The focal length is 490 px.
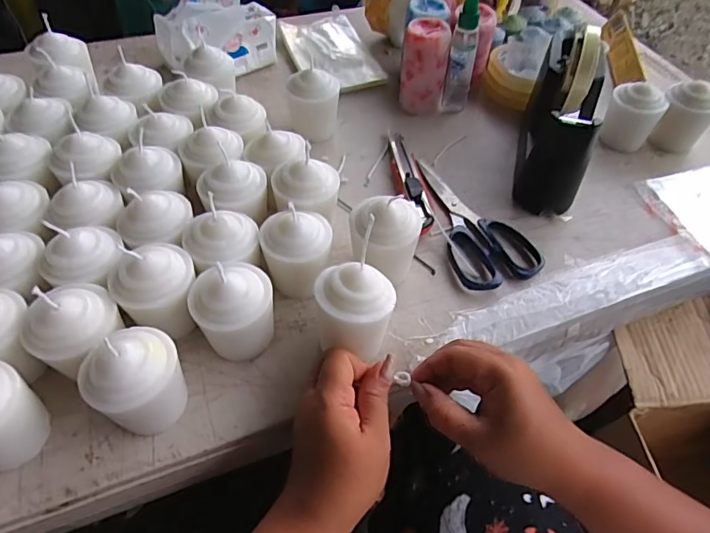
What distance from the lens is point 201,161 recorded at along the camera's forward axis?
1.437 feet

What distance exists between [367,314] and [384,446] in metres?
0.085

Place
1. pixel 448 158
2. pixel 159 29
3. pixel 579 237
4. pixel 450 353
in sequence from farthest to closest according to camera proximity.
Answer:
pixel 159 29
pixel 448 158
pixel 579 237
pixel 450 353

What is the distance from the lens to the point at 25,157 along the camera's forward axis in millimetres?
426

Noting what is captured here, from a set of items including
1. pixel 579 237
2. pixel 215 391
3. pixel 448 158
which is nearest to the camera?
pixel 215 391

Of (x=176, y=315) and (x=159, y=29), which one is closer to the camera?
(x=176, y=315)

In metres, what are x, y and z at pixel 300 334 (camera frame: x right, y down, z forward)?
(-0.044, 0.054, 0.393)

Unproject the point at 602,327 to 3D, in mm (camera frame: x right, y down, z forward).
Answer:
(225, 55, 436)

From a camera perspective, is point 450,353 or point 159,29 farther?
point 159,29

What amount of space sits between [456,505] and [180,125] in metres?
0.444

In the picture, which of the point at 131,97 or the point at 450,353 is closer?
the point at 450,353

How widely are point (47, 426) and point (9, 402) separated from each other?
0.051m

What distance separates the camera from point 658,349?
1.678 ft

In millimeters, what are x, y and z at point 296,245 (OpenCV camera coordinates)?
(-44, -16, 372)

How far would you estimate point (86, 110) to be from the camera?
460mm

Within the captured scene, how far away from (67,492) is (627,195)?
55.3 cm

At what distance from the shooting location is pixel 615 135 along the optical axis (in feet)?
1.787

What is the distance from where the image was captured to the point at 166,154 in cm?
43.3

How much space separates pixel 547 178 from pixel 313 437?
12.55 inches

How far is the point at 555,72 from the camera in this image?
47.0 centimetres

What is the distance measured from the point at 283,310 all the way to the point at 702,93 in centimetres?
48.8

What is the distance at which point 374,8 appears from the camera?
0.671 metres

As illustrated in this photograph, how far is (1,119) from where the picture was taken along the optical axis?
1.518 ft
